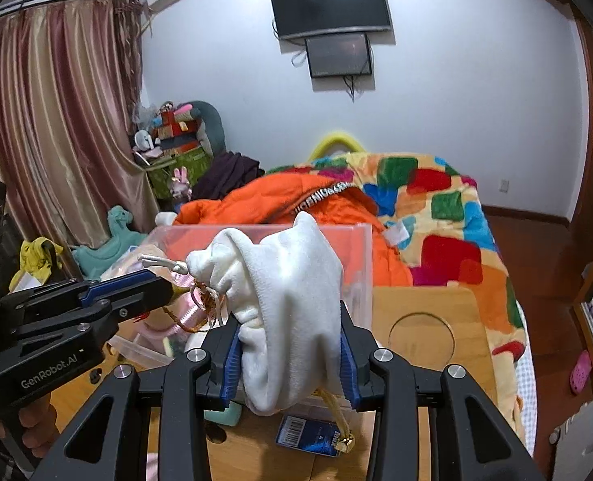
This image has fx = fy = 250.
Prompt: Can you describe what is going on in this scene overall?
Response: A gripper is holding a soft white item above a wooden surface in a cluttered bedroom. Behind it are a clear bin with assorted things inside and a bed with colourful patterned covers. Curtains and a pile of belongings are on the left, and a screen is mounted on the pale wall.

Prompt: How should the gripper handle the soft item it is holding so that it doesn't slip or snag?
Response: Keep a gentle, steady squeeze on the fabric and keep its dangling cords clear of the bin's edge.

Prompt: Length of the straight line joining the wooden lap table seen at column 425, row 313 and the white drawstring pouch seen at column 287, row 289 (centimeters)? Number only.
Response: 20.6

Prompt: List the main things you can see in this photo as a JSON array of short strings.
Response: ["black gripper", "white cloth pouch", "clear plastic bin", "wooden table", "blue packet", "orange jacket", "multicoloured bedding", "curtains", "wall-mounted screen", "green dinosaur-shaped toy", "pink shoe"]

